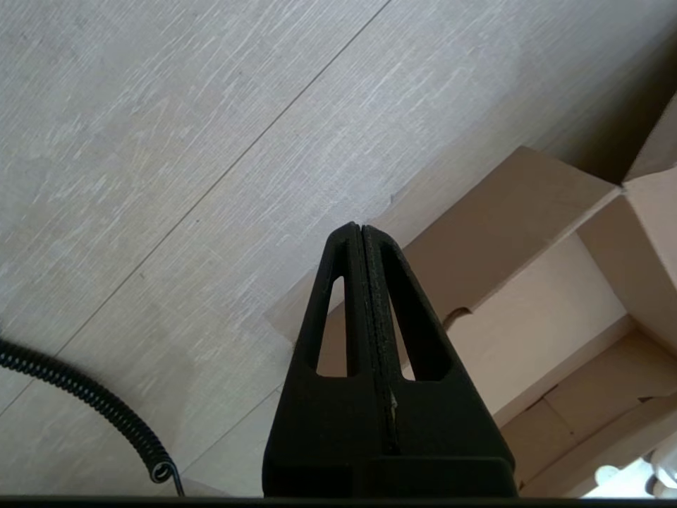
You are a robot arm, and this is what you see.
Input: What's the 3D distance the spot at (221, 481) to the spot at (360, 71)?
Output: 48.0 centimeters
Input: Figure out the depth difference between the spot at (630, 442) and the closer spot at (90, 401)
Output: 7.2 centimeters
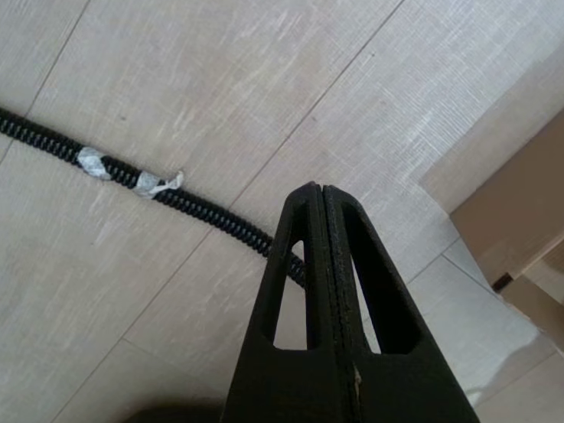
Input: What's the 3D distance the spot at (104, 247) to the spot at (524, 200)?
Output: 40.9 centimeters
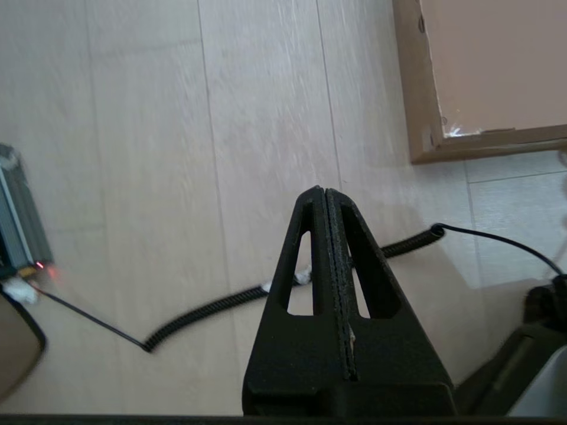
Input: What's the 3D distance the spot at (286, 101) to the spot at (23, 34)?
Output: 49.2 centimeters
